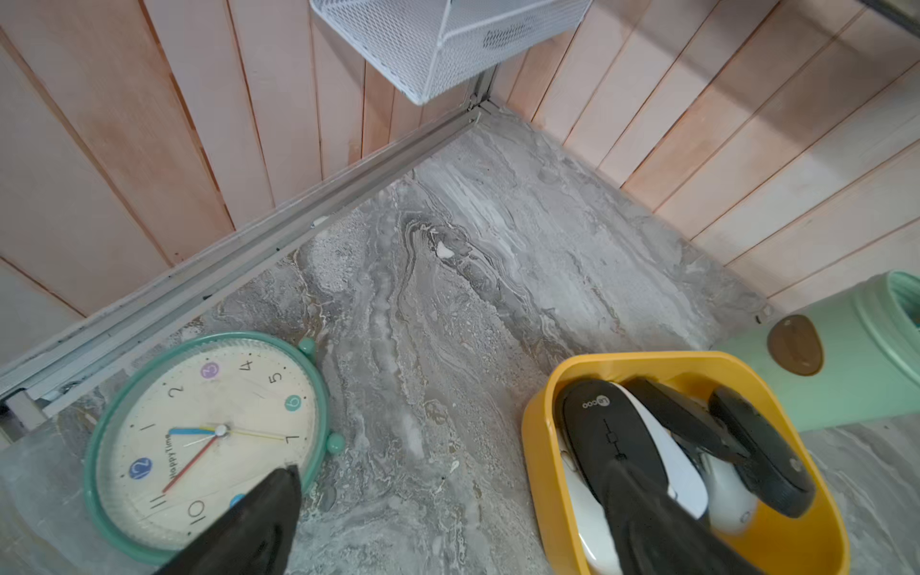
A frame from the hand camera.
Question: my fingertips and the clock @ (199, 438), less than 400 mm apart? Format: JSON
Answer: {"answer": true}

